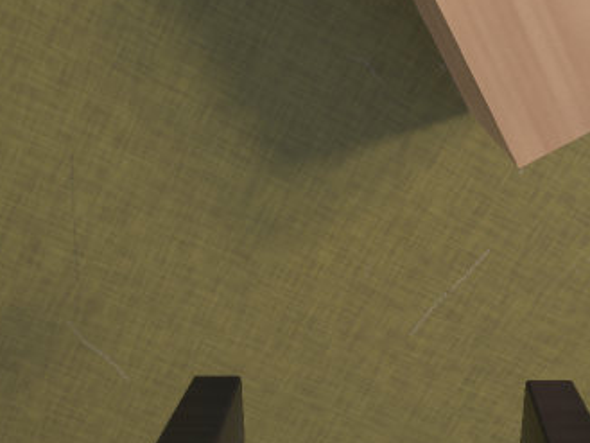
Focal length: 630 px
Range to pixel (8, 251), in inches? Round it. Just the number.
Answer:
10
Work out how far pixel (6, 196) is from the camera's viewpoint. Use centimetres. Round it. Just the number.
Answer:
24
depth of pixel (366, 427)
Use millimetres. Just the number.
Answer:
267
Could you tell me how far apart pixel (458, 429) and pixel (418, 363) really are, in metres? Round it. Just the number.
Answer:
0.04
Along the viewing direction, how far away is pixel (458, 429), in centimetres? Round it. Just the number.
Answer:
27
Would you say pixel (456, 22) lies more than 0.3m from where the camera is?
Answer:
no
